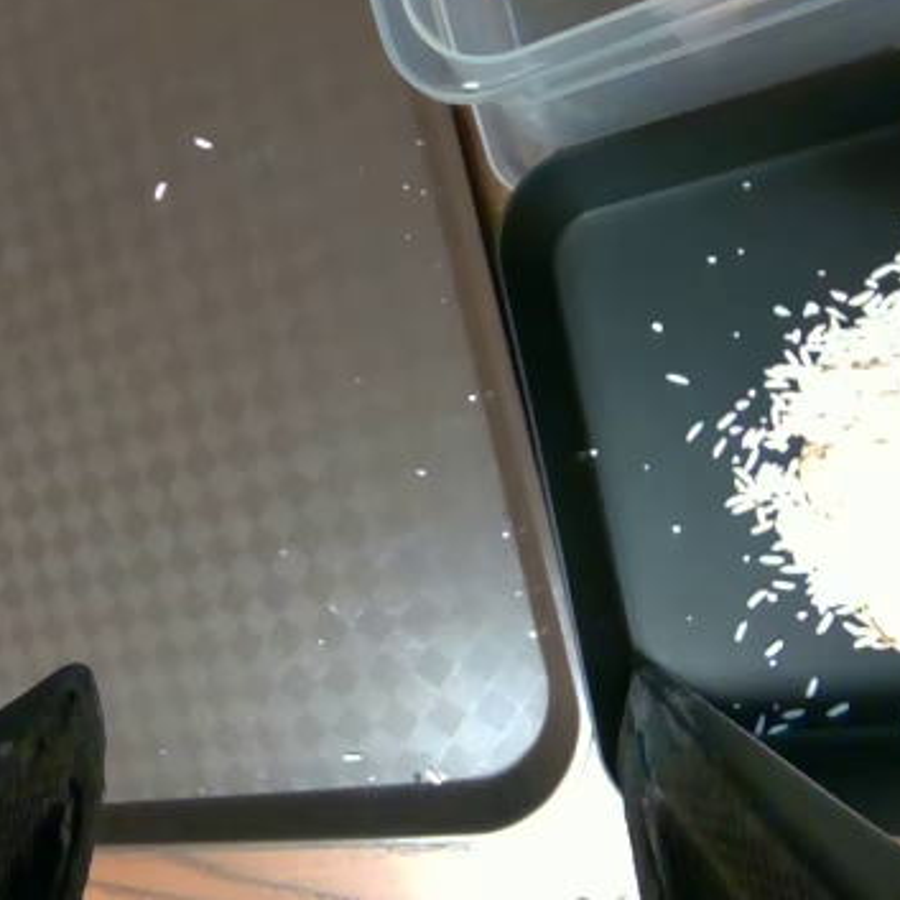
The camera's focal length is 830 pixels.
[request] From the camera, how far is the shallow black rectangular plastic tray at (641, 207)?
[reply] 0.244 m.
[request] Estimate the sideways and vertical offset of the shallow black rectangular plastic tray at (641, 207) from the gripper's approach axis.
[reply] Right: 0.084 m, up: 0.032 m.
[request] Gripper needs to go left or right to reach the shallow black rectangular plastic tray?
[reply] Right.
